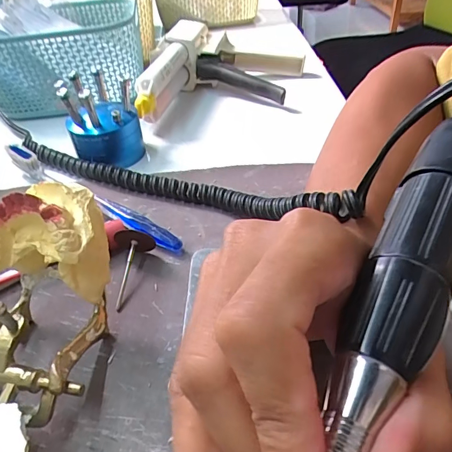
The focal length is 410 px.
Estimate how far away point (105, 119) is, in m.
0.316
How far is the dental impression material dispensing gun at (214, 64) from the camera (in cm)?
43.4
